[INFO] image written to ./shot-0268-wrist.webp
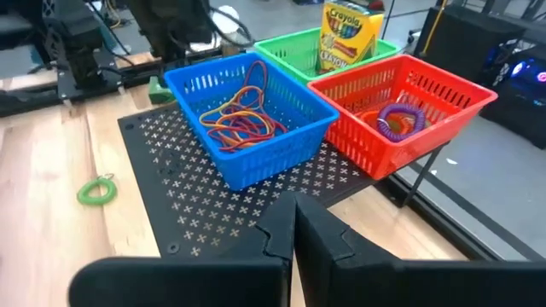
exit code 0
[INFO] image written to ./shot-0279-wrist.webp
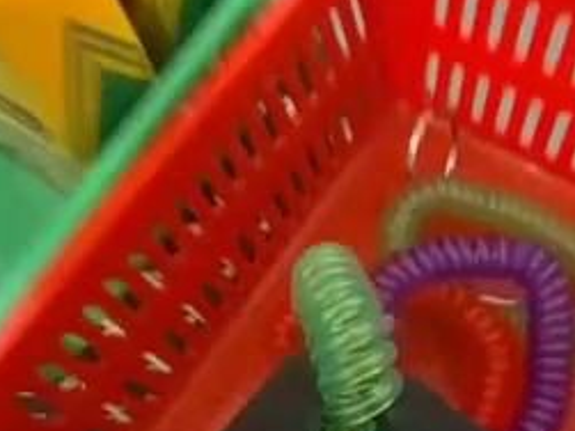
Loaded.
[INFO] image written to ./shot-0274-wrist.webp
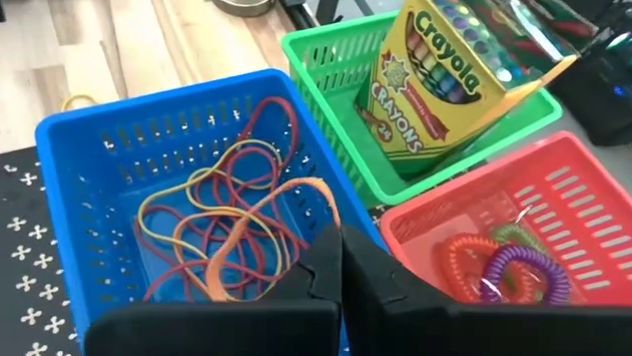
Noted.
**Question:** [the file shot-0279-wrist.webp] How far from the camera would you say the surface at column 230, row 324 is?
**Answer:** approximately 18.3 cm

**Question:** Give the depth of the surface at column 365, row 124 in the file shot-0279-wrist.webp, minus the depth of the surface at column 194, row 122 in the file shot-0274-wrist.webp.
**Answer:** 3.2 cm

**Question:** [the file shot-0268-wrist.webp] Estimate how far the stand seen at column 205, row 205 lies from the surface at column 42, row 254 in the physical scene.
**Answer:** approximately 26.4 cm

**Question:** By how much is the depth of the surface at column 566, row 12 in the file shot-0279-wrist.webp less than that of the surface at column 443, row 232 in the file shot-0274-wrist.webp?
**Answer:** 5.8 cm

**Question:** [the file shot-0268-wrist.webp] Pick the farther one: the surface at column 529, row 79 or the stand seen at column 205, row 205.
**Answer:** the surface at column 529, row 79

